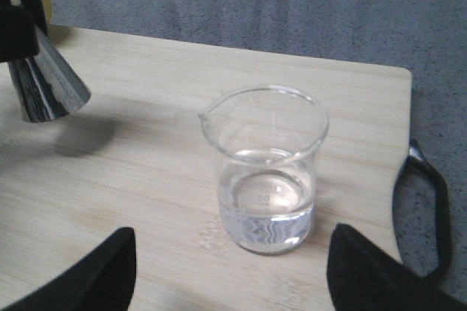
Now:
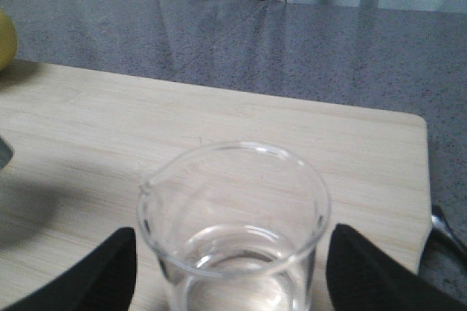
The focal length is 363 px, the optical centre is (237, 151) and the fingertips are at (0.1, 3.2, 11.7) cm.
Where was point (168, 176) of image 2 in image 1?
[216, 109]
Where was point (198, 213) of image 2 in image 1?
[236, 138]
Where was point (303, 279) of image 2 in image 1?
[309, 184]
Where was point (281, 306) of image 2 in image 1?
[293, 200]
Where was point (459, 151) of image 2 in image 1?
[439, 98]
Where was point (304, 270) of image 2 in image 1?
[309, 178]
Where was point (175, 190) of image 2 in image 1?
[221, 120]
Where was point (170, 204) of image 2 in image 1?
[218, 132]
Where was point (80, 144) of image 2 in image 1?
[122, 97]
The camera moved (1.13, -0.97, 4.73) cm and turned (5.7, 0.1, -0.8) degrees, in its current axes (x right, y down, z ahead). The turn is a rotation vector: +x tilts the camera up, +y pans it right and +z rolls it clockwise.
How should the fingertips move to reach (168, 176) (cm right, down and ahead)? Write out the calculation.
In image 1: (216, 109)
Lens distortion: small
Corrected for the turn = (216, 109) rotated by (-5.7, -0.1, 0.8) degrees = (216, 145)
Disparity in x = 216 − 168 = 48 px
Pixels from centre = 216 − 237 = -21 px
Depth = (focal length × move right − pixels from centre × move ahead) / disparity = (363 × 1.13 − (-21) × 4.73) / 48 = (410.19 − (-99.33)) / 48 = 509.52 / 48 = 10.6 cm
Right of the camera = (x − centre x) × depth / focal length = (168 − 237) × 10.6 / 363 = -2.0 cm
Down from the camera = (y − centre y) × depth / focal length = (176 − 151) × 10.6 / 363 = 0.7 cm
From the fingertips = (right, down, depth) − fingertips = (-2.0, 0.7, 10.6) − (0.1, 3.2, 11.7) = (-2.1, -2.5, -1.1) cm
Is that point where the fingertips would close? no
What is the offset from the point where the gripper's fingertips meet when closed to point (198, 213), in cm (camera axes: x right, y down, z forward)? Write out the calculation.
In image 1: (236, 138)
Lens distortion: small
Corrected for the turn = (236, 138) rotated by (-5.7, -0.1, 0.8) degrees = (235, 174)
Disparity in y = 174 − 213 = -39 px
Pixels from centre = 174 − 151 = 23 px
Depth = (focal length × move down − pixels from centre × move ahead) / disparity = (363 × (-0.97) − 23 × 4.73) / (-39) = (-352.11 − 108.79) / (-39) = -460.9 / (-39) = 11.8 cm
Right of the camera = (x − centre x) × depth / focal length = (198 − 237) × 11.8 / 363 = -1.3 cm
Down from the camera = (y − centre y) × depth / focal length = (213 − 151) × 11.8 / 363 = 2.0 cm
From the fingertips = (right, down, depth) − fingertips = (-1.3, 2.0, 11.8) − (0.1, 3.2, 11.7) = (-1.4, -1.2, 0.1) cm
Is that point where the fingertips would close? maybe
